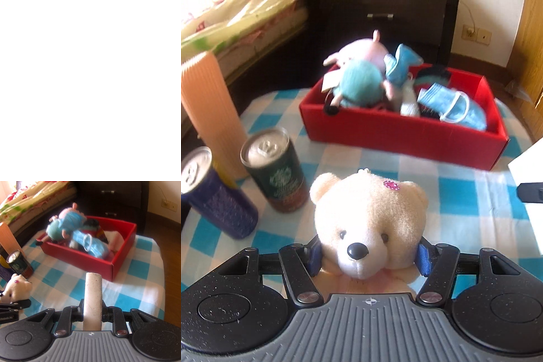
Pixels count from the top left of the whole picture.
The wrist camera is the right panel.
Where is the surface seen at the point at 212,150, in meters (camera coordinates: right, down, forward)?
(-0.191, -0.040, 0.215)

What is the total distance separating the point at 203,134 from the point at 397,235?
0.24 meters

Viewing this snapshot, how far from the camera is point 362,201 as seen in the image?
0.379 feet

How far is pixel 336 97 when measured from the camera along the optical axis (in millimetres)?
255

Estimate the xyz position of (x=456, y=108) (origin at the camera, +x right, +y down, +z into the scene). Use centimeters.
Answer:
(11.7, -9.1, 22.9)

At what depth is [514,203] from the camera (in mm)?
236

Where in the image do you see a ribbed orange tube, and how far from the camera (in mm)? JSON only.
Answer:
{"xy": [210, 111], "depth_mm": 178}

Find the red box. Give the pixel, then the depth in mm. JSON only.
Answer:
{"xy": [399, 136], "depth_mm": 264}

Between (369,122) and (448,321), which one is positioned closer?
(448,321)

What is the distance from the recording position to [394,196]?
0.12m

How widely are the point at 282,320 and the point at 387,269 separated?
0.250 feet

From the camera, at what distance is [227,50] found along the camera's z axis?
1.022 feet

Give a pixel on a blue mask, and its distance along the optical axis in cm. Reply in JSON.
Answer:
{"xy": [455, 107], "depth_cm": 22.9}

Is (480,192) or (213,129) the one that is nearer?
(213,129)

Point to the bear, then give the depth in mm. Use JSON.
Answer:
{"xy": [368, 223], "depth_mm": 110}

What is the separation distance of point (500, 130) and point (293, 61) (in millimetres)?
653

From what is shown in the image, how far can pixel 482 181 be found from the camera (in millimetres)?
259

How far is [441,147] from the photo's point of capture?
25.7cm

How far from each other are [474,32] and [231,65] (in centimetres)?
113.5

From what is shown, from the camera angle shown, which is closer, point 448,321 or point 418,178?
point 448,321

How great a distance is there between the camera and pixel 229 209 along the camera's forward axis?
181 mm
